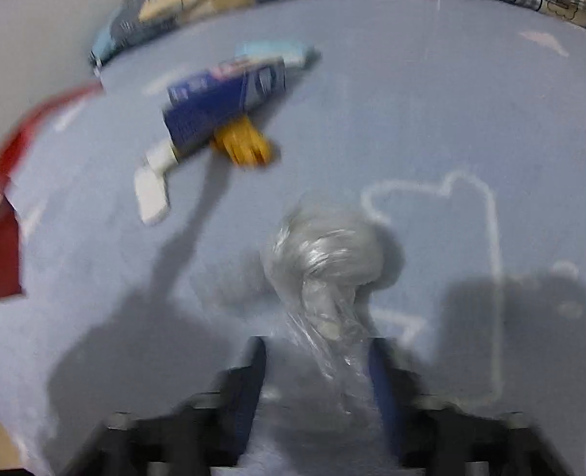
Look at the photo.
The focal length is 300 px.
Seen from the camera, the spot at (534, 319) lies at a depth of 9.9 cm.
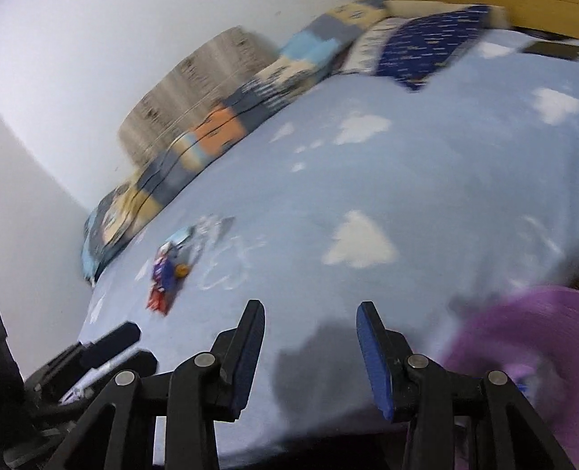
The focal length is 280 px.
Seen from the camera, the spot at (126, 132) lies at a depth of 106.6 cm.
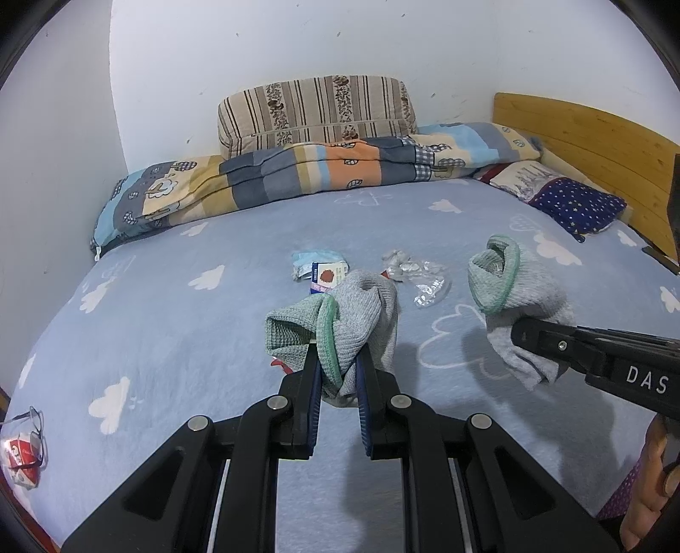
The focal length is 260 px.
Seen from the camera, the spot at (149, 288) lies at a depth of 45.2 cm.
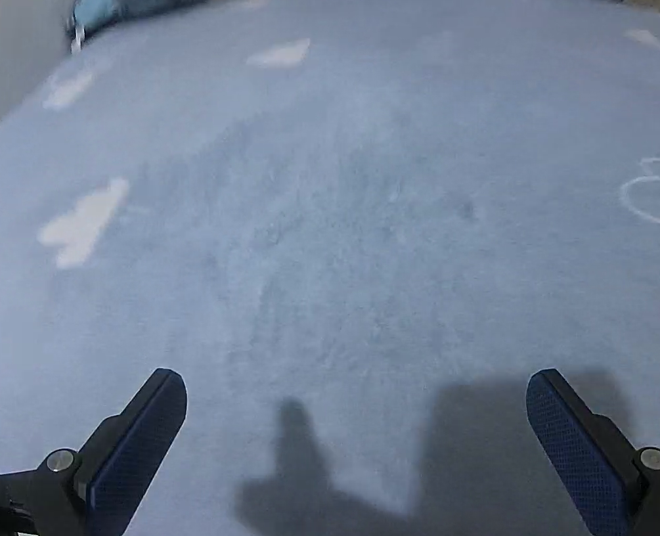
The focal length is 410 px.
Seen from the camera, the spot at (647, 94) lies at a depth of 31.8 cm.
